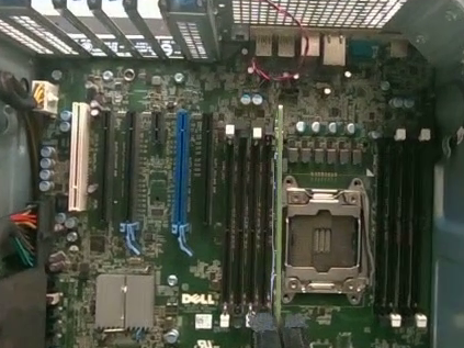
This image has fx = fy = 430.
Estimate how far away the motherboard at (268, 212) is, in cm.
34.7
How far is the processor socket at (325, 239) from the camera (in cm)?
34.7
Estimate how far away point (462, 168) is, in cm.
31.6
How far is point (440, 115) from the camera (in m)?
0.35
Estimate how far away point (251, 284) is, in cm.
34.7
